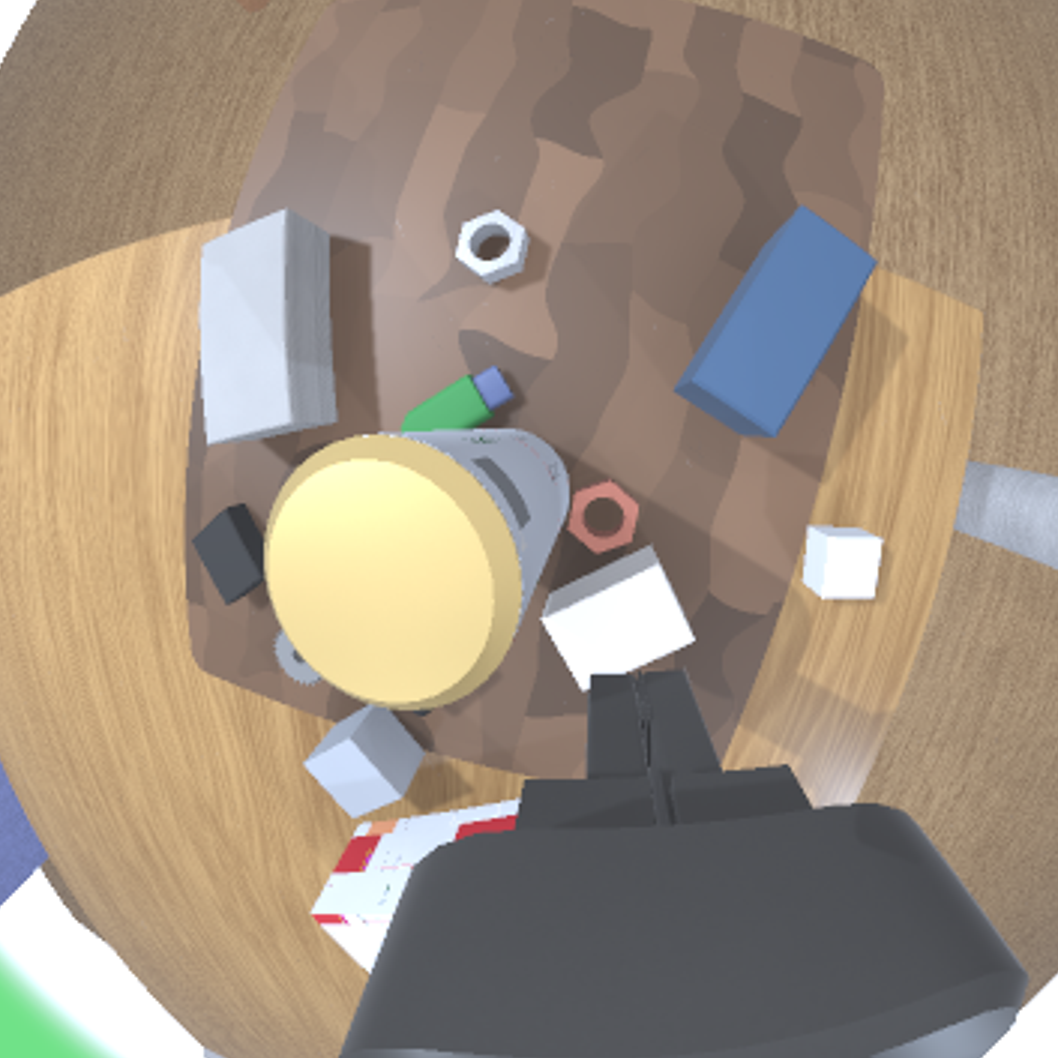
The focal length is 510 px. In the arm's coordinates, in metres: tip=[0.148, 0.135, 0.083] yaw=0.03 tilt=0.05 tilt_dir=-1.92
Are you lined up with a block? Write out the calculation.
Block: at (615, 618)
Where the gripper would land: (630, 640)
Offset right in the image ≈ -0.005 m
Offset up in the image ≈ 0.009 m
Image right, in the arm's axes = (cos(yaw), sin(yaw)) = (cos(0.03), sin(0.03)) = (1.000, 0.030)
Image up, in the arm's axes = (-sin(yaw), cos(yaw)) = (-0.030, 1.000)
Move = offset right × image right + offset up × image up = -0.005 × (1.000, 0.030) + 0.009 × (-0.030, 1.000) = (-0.005, 0.009) m
Target = tip + move = (0.148, 0.135) + (-0.005, 0.009) = (0.143, 0.144) m
Distance to move = √((-0.005)² + 0.009²) = 0.010 m
Lined up (within 0.02 m)? 0.010 < 0.02, so yes
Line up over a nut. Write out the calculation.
Nut: at (603, 540)
Where the gripper would land: (630, 640)
Offset right in the image ≈ -0.009 m
Offset up in the image ≈ 0.035 m
Image right, in the arm's axes = (cos(yaw), sin(yaw)) = (cos(0.03), sin(0.03)) = (1.000, 0.030)
Image up, in the arm's axes = (-sin(yaw), cos(yaw)) = (-0.030, 1.000)
Move = offset right × image right + offset up × image up = -0.009 × (1.000, 0.030) + 0.035 × (-0.030, 1.000) = (-0.010, 0.035) m
Target = tip + move = (0.148, 0.135) + (-0.010, 0.035) = (0.138, 0.170) m
Distance to move = √((-0.010)² + 0.035²) = 0.036 m
Already lined up (within 0.02 m)? 0.036 ≥ 0.02, so no
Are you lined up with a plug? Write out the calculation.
Plug: at (460, 403)
Where the gripper would land: (630, 640)
Offset right in the image ≈ -0.064 m
Offset up in the image ≈ 0.093 m
Image right, in the arm's axes = (cos(yaw), sin(yaw)) = (cos(0.03), sin(0.03)) = (1.000, 0.030)
Image up, in the arm's axes = (-sin(yaw), cos(yaw)) = (-0.030, 1.000)
Move = offset right × image right + offset up × image up = -0.064 × (1.000, 0.030) + 0.093 × (-0.030, 1.000) = (-0.067, 0.091) m
Target = tip + move = (0.148, 0.135) + (-0.067, 0.091) = (0.081, 0.226) m
Distance to move = √((-0.067)² + 0.091²) = 0.113 m
Lined up (within 0.02 m)? 0.113 ≥ 0.02, so no
